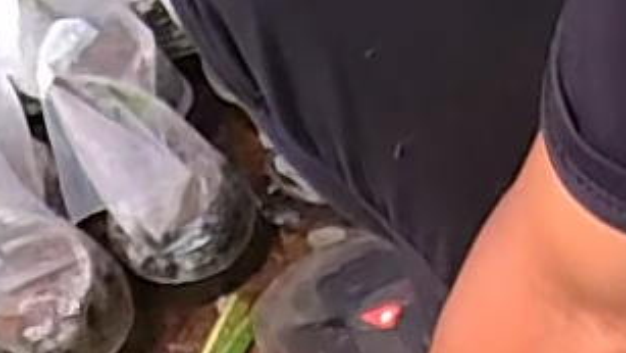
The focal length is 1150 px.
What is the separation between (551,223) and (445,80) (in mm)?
58

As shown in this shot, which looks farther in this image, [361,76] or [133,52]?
[133,52]

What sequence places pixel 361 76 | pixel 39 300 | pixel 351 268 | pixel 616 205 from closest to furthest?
pixel 616 205 < pixel 361 76 < pixel 39 300 < pixel 351 268

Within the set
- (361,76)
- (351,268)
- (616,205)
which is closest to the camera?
(616,205)

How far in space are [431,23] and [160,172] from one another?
0.952 ft

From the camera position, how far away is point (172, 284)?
0.753 meters

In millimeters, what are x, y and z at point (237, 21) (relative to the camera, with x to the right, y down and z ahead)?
(-23, -47, 354)

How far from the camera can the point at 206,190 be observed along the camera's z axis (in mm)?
711

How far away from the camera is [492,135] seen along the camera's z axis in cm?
38.7

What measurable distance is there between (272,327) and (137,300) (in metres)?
0.090

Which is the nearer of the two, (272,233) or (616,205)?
(616,205)

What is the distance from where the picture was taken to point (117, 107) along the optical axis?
2.032ft

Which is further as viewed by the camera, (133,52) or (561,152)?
(133,52)

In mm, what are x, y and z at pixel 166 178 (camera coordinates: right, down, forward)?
(-79, 1, 629)

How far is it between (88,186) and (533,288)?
30.1 cm

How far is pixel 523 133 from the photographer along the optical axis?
38.7 centimetres

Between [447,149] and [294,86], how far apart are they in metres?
0.057

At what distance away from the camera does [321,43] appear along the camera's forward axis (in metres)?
0.359

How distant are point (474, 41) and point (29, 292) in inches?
15.50

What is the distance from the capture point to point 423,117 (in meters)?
0.379

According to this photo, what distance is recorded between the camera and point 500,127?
1.263ft

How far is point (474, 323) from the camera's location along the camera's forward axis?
400 millimetres

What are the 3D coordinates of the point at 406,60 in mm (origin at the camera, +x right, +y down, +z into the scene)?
(30, -37, 367)
